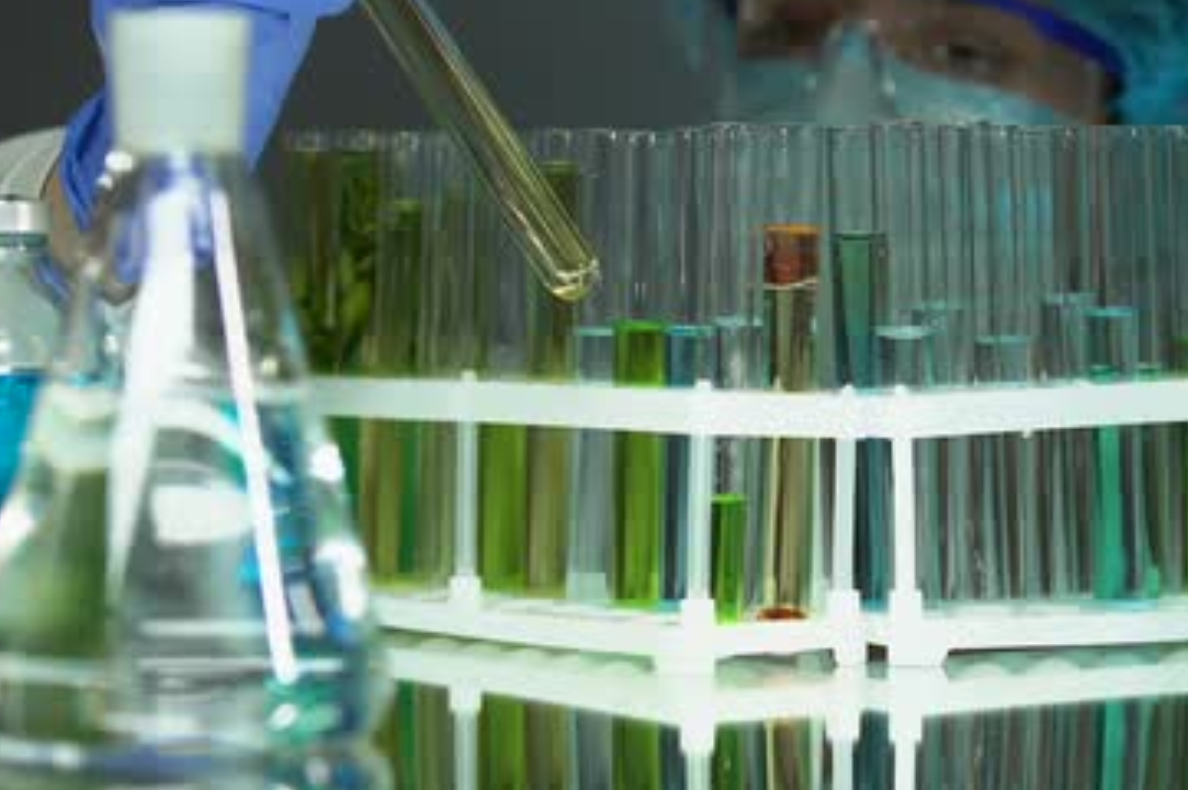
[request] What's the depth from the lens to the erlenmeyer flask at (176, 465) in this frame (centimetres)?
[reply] Approximately 88.8 centimetres.
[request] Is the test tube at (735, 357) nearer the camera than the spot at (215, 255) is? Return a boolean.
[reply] False
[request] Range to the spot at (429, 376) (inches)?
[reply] That's 52.6 inches.
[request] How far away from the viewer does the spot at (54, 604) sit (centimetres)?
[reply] The spot at (54, 604) sits about 88.5 centimetres away.
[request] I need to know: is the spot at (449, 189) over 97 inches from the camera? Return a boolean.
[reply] False
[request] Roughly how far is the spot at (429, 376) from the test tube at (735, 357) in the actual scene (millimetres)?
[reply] Straight line: 110 millimetres.
